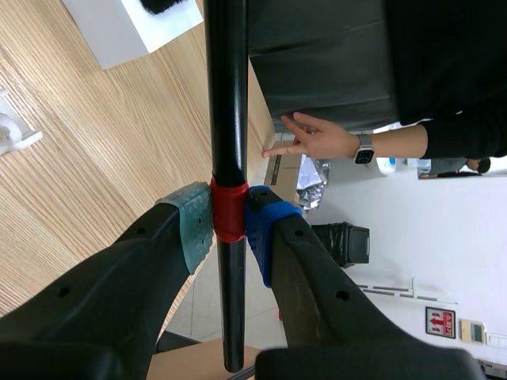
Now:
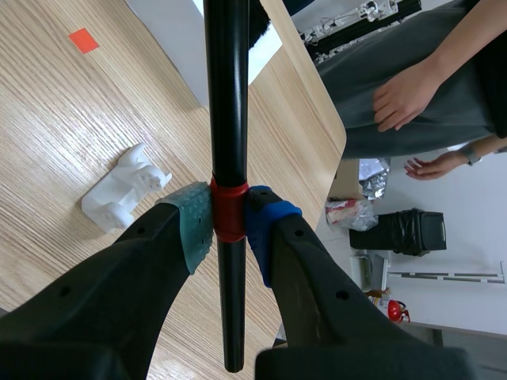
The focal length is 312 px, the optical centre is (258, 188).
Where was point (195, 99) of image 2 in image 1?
[95, 60]
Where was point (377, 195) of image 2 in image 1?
[312, 206]
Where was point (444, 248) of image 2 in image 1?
[367, 262]
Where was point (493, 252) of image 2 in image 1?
[408, 269]
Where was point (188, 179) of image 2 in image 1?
[71, 145]
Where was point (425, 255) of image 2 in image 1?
[350, 267]
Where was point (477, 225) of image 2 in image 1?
[397, 243]
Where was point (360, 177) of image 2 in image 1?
[298, 186]
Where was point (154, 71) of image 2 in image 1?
[40, 15]
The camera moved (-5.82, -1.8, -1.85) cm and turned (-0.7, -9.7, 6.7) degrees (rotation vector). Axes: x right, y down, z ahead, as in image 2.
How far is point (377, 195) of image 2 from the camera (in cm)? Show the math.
In image 1: (312, 206)
Lens distortion: small
Corrected for the turn = (312, 206) rotated by (0.7, 9.7, -6.7) degrees = (370, 193)
Parallax in x = 370 - 377 = -7 px, too small to triangulate
Depth by eye: about 203.5 cm
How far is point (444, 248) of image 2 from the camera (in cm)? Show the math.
In image 1: (367, 262)
Lens distortion: small
Corrected for the turn = (367, 262) rotated by (0.7, 9.7, -6.7) degrees = (439, 246)
Parallax in x = 439 - 444 = -5 px, too small to triangulate
Depth by eye: about 190.1 cm
